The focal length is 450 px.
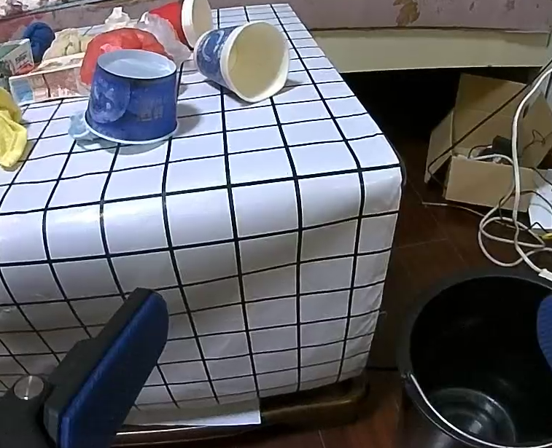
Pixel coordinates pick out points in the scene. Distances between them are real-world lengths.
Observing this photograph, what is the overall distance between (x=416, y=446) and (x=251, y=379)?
0.684 ft

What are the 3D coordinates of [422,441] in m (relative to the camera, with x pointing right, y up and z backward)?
(0.150, -0.246, -0.437)

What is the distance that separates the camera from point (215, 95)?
42.0cm

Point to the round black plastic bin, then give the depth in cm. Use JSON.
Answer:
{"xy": [483, 378], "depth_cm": 58.4}

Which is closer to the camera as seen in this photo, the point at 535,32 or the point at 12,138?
the point at 12,138

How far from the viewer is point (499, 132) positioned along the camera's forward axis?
106.0 centimetres

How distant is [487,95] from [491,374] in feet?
2.489

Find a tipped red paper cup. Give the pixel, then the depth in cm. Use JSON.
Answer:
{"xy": [184, 17], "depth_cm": 49.3}

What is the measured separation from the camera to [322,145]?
1.101ft

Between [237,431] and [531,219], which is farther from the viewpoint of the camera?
[531,219]

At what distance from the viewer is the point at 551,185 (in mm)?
925

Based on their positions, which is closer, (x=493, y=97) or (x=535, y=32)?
(x=535, y=32)

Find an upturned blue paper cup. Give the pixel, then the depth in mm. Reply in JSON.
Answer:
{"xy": [133, 97], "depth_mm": 320}

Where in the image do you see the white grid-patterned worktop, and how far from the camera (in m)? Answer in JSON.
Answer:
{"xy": [217, 214], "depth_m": 0.303}

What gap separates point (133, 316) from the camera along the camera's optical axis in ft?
0.326

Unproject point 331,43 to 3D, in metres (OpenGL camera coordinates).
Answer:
(0.106, 0.364, -0.849)

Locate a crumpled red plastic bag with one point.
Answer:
(122,43)

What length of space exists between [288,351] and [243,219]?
0.176 meters

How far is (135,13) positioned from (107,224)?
60.0 cm

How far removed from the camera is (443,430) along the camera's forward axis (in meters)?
0.352

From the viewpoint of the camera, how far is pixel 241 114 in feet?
1.269

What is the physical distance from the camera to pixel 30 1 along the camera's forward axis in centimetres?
69.0
